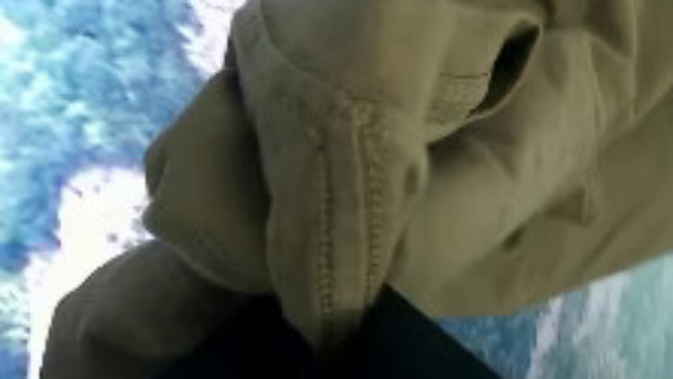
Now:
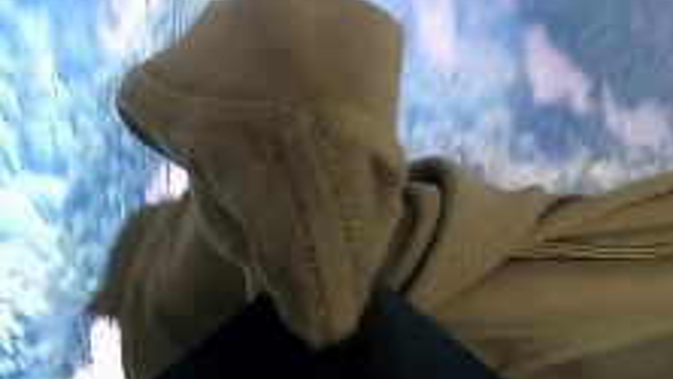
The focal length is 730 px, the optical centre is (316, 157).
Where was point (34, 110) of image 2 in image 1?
out of view
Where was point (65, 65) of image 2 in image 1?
out of view
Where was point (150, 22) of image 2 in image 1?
out of view
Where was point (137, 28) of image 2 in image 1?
out of view
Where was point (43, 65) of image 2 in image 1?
out of view
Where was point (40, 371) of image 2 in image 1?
out of view
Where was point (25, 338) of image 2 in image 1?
out of view
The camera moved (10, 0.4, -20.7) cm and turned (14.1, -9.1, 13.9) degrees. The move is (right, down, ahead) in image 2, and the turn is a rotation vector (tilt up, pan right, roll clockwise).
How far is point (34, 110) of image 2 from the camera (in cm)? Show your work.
Same point in image 1: out of view, so can't triangulate
Estimated depth ≈ 45.8 cm
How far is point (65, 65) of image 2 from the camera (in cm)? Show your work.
Same point in image 1: out of view, so can't triangulate
Estimated depth ≈ 47.0 cm
